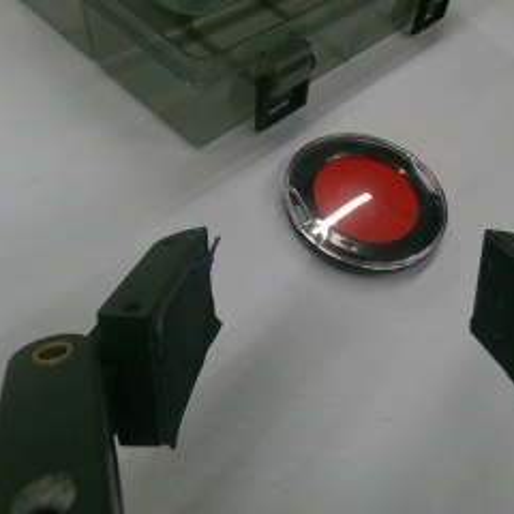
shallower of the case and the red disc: case
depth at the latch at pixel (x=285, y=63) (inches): 7
